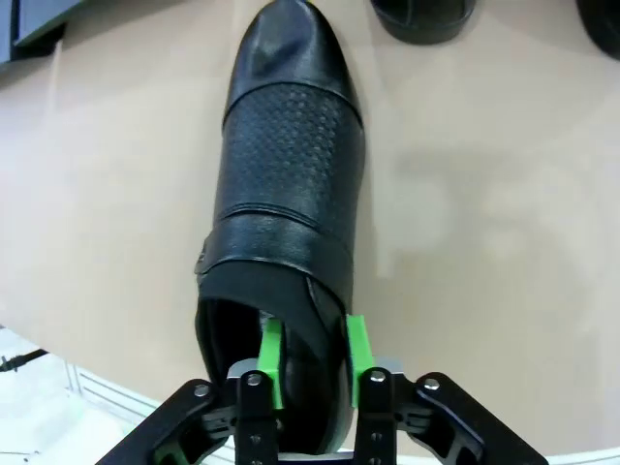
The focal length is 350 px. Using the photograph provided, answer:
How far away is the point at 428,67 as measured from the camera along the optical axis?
18.6cm

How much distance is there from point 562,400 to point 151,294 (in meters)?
0.33

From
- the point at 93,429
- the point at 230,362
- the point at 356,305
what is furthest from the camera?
the point at 93,429

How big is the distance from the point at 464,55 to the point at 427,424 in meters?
0.20

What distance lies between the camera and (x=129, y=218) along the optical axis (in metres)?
0.26

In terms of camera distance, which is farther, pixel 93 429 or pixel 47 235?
pixel 93 429

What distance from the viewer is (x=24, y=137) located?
0.30 meters

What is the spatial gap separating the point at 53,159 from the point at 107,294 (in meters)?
0.15

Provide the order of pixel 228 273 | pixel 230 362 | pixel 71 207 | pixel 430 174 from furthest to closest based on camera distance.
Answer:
pixel 71 207, pixel 430 174, pixel 230 362, pixel 228 273

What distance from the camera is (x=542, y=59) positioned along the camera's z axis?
0.16 metres

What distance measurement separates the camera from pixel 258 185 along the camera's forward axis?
0.470 ft

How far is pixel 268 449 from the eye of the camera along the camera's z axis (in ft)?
0.25

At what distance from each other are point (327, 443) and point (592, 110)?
0.791 ft

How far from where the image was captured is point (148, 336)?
0.900ft

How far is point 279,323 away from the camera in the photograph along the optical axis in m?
0.12

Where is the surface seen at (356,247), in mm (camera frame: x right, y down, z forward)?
(29, 5, 214)

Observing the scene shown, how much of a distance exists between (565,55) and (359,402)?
0.23 m

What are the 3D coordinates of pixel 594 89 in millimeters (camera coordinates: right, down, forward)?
(182, -96, 155)

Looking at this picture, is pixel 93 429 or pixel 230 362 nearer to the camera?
pixel 230 362

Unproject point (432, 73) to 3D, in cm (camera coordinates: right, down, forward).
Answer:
(7.4, -10.0, 18.6)

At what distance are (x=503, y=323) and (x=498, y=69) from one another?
0.16 meters

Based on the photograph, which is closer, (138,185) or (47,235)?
(138,185)

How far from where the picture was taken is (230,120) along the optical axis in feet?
0.58
